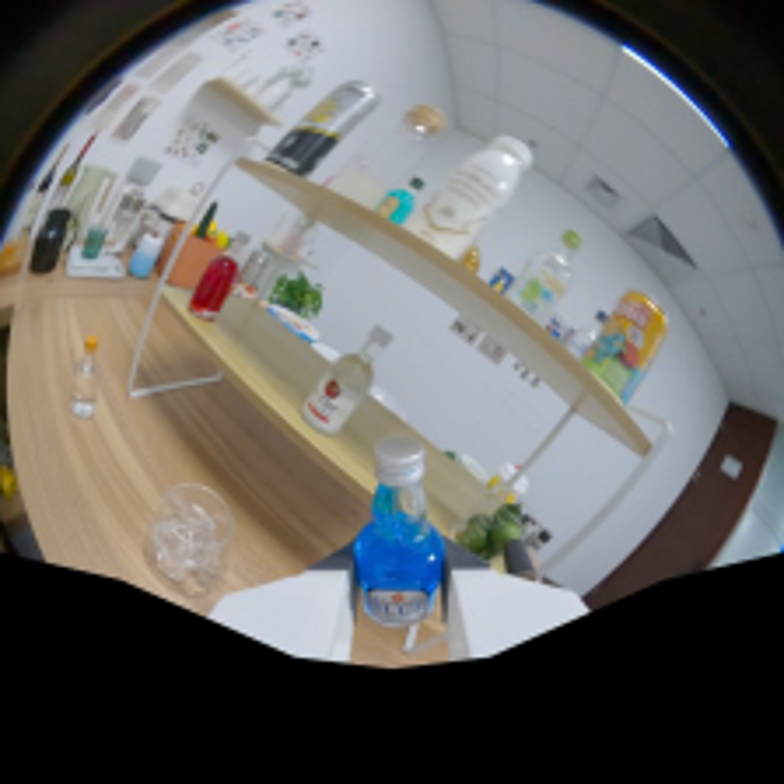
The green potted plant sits 139.2 centimeters from the camera.
